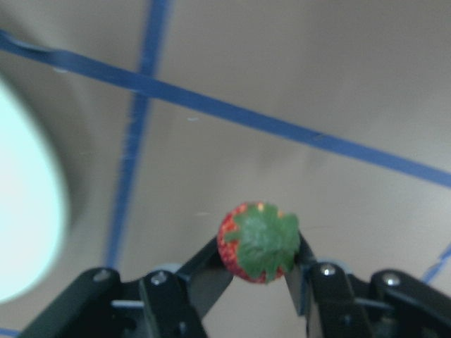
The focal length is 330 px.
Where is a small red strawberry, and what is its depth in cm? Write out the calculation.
Location: (258, 241)
Endpoints: (220, 228), (294, 255)
Size in the image = sqrt((294 - 220)**2 + (255 - 228)**2) = 79 px
Actual size ~ 3.1 cm
Distance = focal length * actual size / size in the image = 330 * 3.1 / 79 = 12.9 cm
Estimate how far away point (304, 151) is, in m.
0.195
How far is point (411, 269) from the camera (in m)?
0.252
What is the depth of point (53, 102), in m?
0.169
